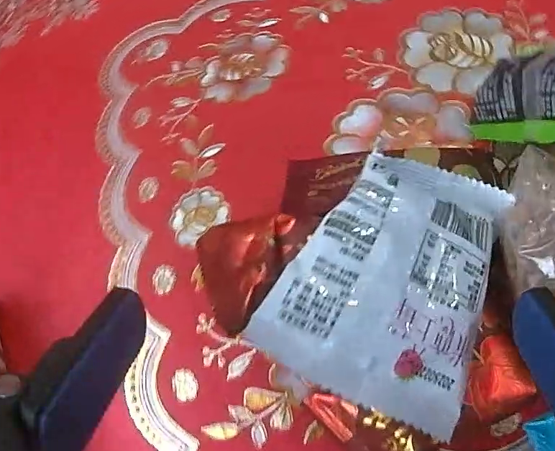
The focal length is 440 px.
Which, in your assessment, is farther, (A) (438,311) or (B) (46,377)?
(A) (438,311)

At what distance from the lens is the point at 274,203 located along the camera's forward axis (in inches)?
7.12

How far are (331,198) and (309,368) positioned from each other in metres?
0.07

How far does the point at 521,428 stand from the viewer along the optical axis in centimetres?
12.6

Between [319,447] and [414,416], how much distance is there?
5.2 centimetres

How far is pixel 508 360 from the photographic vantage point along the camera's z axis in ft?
0.39

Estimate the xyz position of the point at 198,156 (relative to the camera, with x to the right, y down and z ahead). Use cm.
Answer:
(-3.7, -3.1, 19.9)

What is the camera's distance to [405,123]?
0.18 meters

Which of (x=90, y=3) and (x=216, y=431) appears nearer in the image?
(x=216, y=431)

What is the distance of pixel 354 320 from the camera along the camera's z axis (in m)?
0.11

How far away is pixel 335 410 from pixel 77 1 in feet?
1.08

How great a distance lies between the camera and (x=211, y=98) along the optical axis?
211 mm

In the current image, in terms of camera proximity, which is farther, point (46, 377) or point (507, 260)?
point (507, 260)

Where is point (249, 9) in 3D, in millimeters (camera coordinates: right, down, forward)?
(-18, -121, 229)

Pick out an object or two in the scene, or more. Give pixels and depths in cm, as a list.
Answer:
- white barcode packet (385,288): 11.5 cm
- red flowered tablecloth (62,115): 23.9 cm

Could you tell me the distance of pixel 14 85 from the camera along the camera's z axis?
0.27 metres

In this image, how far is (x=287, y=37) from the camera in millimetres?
214

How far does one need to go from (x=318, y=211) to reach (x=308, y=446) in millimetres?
89
